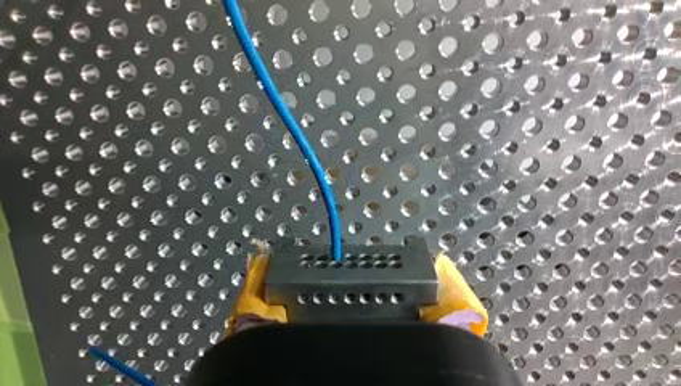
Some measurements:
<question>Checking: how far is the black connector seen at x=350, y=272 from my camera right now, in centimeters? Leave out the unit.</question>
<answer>11.9</answer>
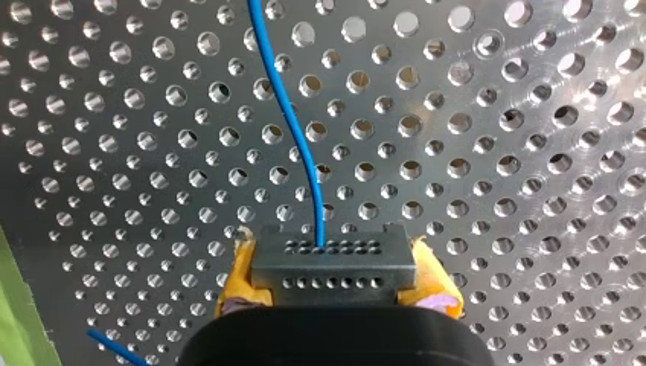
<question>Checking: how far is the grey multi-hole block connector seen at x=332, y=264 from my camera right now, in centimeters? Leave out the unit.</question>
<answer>12.3</answer>
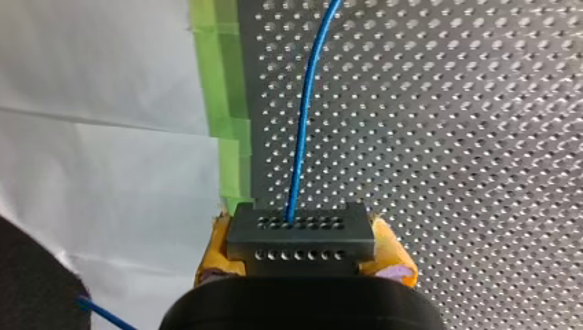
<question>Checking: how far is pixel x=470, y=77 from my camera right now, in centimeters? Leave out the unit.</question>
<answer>40.8</answer>
